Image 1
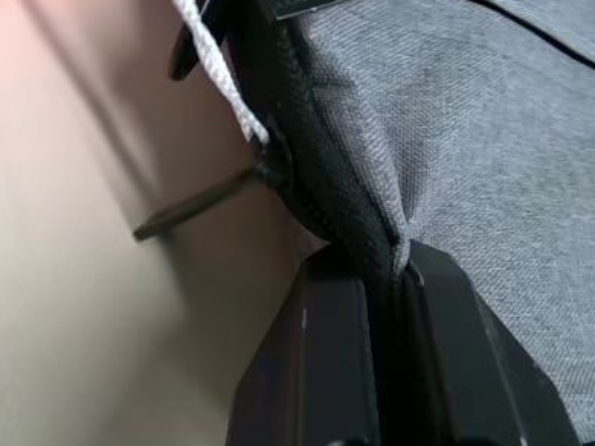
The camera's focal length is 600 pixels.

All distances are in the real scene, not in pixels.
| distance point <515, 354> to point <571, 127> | 4 inches. |
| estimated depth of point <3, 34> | 5 inches. |
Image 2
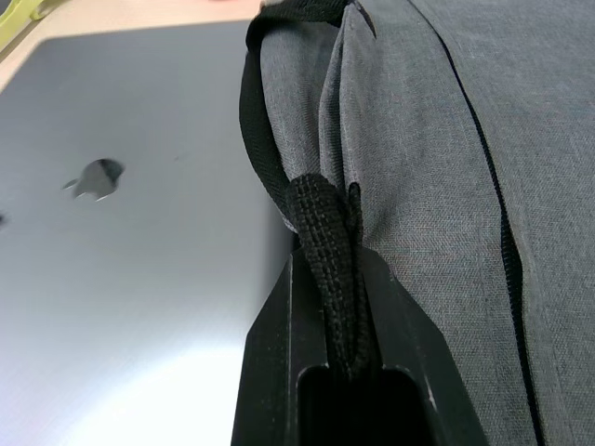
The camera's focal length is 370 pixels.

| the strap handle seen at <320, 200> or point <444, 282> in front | The strap handle seen at <320, 200>. |
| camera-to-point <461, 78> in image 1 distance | 5 inches. |
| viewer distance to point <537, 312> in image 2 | 4 inches. |
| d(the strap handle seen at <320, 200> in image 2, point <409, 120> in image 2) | 3 inches. |
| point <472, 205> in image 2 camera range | 4 inches. |
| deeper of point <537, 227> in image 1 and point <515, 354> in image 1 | Point <537, 227> in image 1. |
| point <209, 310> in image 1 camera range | 5 inches. |
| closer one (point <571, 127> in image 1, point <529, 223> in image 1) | Point <529, 223> in image 1. |
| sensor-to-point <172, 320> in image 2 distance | 6 inches. |
